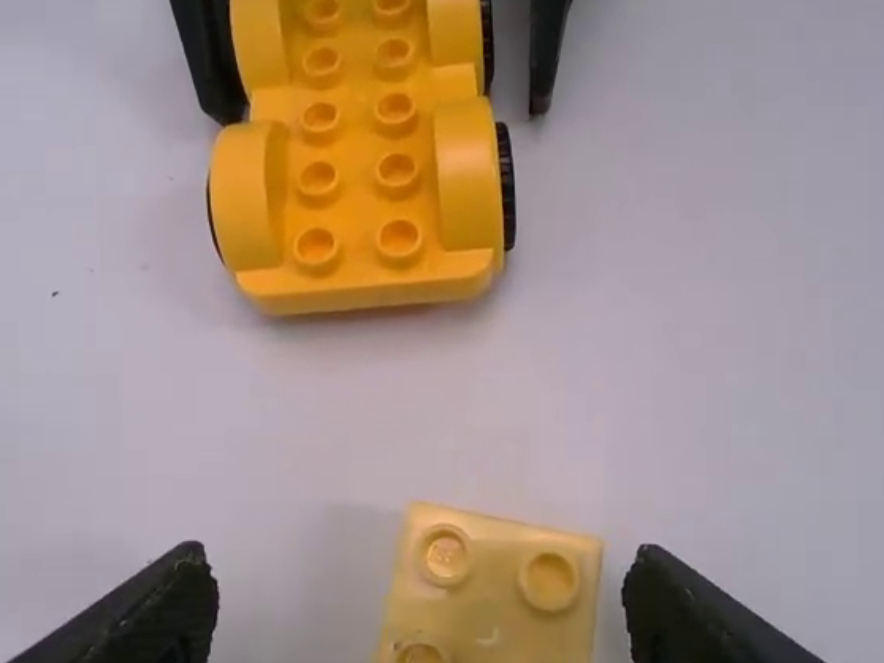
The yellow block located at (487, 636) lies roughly 0.013 m from the fingertips.
